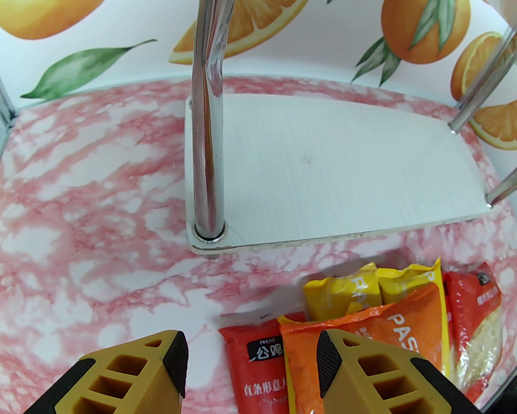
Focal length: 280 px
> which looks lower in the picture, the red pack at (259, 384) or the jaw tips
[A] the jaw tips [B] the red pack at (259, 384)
B
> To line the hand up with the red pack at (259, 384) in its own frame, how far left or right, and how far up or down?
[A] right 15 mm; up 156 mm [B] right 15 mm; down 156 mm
B
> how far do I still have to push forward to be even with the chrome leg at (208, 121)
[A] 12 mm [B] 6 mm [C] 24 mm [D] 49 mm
D
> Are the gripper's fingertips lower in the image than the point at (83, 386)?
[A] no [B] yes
A
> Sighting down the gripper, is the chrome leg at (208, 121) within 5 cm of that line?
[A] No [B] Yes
A
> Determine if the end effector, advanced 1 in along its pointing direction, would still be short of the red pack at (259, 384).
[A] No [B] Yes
B
